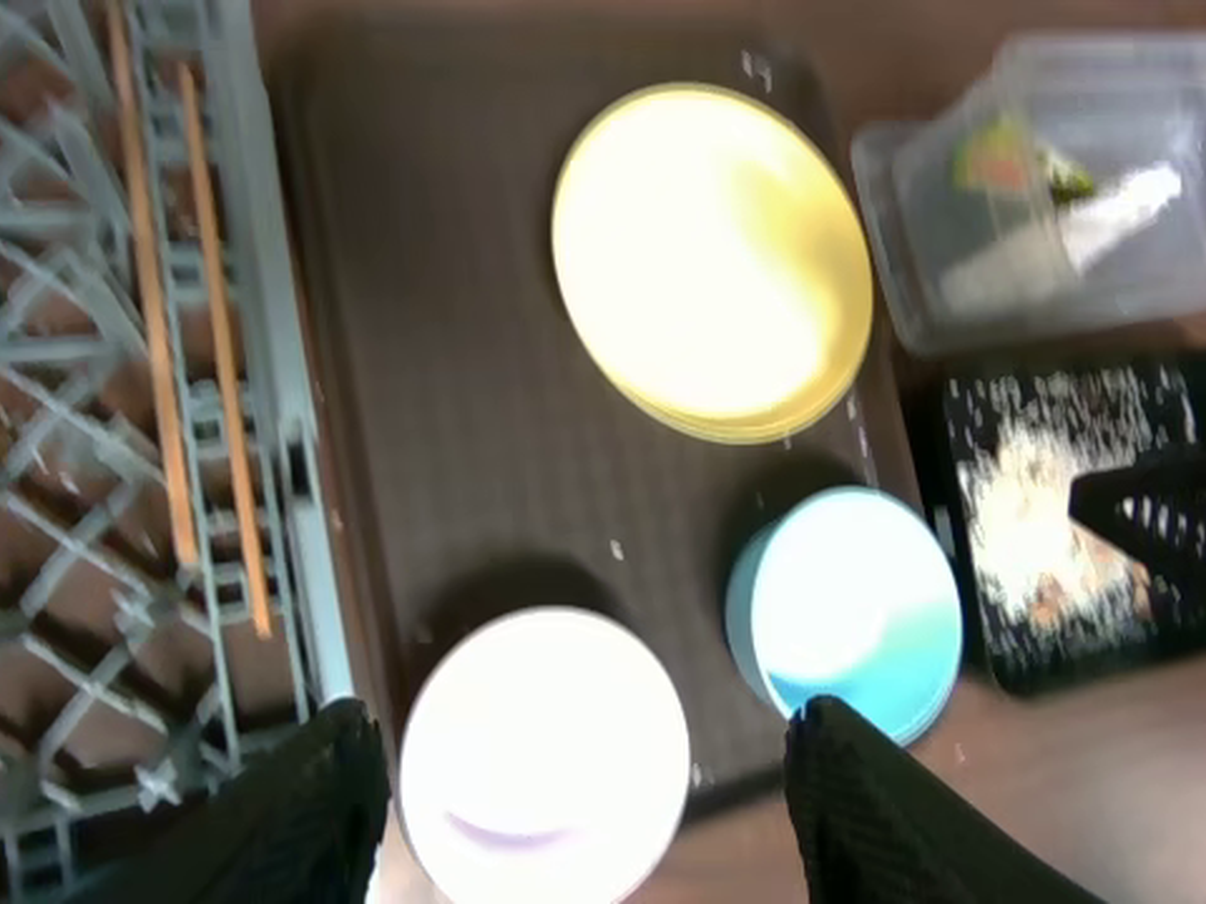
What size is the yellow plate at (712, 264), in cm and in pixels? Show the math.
Actual size ≈ 18.8 cm
Edge pixels: (712, 86), (712, 438)
Size in the image = 438 - 86 = 352 px
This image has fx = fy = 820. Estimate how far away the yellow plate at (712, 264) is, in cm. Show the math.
Distance from the camera = focal length · actual size / size in the image = 820 · 18.8 / 352 = 43.8 cm
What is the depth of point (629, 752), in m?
0.363
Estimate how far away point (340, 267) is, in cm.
36.9
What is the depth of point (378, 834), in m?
0.096
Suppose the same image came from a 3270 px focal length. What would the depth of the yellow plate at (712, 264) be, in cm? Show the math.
Distance from the camera = focal length · actual size / size in the image = 3270 · 18.8 / 352 = 174.6 cm
